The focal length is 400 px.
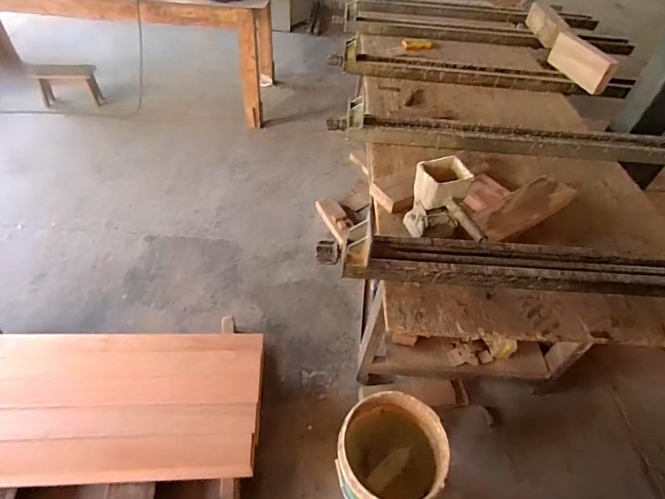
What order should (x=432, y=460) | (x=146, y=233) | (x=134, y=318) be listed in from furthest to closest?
1. (x=146, y=233)
2. (x=134, y=318)
3. (x=432, y=460)

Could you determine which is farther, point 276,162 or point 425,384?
point 276,162

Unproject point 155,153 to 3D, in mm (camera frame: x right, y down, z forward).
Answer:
(-1029, -556, 2304)

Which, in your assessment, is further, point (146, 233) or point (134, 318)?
point (146, 233)

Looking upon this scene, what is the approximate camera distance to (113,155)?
2277 millimetres

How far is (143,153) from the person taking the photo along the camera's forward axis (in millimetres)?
2297

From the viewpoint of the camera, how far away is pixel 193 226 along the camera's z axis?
2.008 metres

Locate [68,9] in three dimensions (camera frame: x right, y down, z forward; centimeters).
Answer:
(-136.1, -123.7, 204.1)

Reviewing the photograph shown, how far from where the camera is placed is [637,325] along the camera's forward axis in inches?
34.19

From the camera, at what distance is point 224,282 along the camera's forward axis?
1.808 metres

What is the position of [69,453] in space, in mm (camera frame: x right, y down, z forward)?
(-785, 611, 1183)

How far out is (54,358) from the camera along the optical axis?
1.328 metres

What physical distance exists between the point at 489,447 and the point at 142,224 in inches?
71.39

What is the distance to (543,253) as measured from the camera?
92.9cm

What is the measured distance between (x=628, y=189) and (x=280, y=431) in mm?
1375

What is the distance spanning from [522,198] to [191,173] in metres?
1.776

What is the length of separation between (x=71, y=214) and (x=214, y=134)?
92.3 centimetres

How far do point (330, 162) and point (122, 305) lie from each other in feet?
4.379

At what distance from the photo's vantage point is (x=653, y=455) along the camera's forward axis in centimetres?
138.3

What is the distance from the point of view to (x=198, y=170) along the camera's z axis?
2255 mm

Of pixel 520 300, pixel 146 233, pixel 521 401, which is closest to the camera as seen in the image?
pixel 520 300

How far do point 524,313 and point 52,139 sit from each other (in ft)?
8.885

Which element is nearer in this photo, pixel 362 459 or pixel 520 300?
pixel 520 300
